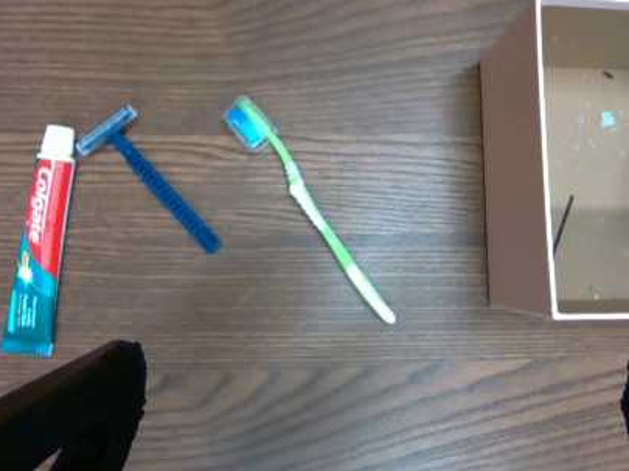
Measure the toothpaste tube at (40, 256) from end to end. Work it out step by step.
Actual size ≈ 14.5 cm
Endpoints: (25, 353), (62, 126)
Apparent size = √((62 − 25)² + (353 − 126)²) = 230 px
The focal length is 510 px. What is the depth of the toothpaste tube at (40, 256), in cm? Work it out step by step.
Distance = focal length × actual size / apparent size = 510 × 14.5 / 230 = 32.2 cm
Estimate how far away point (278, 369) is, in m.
0.338
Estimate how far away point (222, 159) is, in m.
0.354
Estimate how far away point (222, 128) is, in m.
0.357
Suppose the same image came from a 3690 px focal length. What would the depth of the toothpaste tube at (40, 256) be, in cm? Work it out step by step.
Distance = focal length × actual size / apparent size = 3690 × 14.5 / 230 = 232.6 cm
